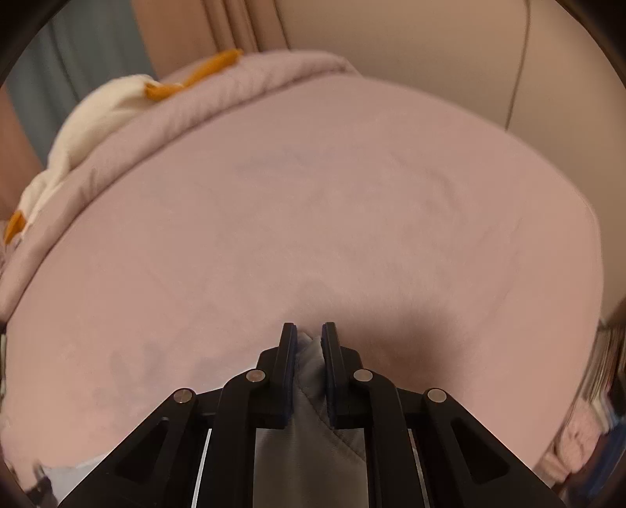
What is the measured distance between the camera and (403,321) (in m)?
0.13

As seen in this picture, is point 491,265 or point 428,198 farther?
point 428,198

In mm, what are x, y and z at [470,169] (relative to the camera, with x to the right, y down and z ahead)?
(158, -96, 187)

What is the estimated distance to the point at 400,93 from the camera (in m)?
0.31

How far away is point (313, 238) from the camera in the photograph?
0.558ft

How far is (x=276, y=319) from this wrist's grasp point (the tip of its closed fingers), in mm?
25

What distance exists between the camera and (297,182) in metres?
0.21

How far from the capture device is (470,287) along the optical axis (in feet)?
0.43

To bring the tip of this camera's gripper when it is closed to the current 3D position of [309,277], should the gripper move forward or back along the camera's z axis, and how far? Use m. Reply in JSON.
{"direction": "forward", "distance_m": 0.024}

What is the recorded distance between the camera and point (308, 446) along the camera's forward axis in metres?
0.09

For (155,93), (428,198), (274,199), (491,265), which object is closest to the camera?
(491,265)

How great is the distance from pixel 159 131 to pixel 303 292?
45.2 cm

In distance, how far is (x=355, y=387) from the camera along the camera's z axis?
2.78 inches

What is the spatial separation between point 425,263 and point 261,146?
22.9 centimetres

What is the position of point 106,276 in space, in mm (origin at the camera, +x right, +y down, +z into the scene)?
(-227, 11, 199)

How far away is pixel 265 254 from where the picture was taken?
17.0 cm

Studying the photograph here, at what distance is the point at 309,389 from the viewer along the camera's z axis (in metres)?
0.11

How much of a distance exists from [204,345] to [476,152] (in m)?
0.32

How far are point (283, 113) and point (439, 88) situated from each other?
531 millimetres

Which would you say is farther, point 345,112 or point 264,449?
point 345,112

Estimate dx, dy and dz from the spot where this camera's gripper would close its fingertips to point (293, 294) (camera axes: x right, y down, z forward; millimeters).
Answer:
(-11, -19, 20)

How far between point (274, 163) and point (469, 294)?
0.704ft

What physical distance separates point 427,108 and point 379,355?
13.58 inches

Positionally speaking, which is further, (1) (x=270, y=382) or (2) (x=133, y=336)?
(2) (x=133, y=336)

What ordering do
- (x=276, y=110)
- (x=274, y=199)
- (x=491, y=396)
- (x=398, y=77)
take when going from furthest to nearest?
(x=398, y=77)
(x=276, y=110)
(x=274, y=199)
(x=491, y=396)

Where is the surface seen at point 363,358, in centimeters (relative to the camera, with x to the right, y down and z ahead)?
(2.8, 4.9, 12.1)

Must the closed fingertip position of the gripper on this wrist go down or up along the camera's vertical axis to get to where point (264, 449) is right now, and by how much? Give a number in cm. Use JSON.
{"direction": "down", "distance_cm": 5.5}
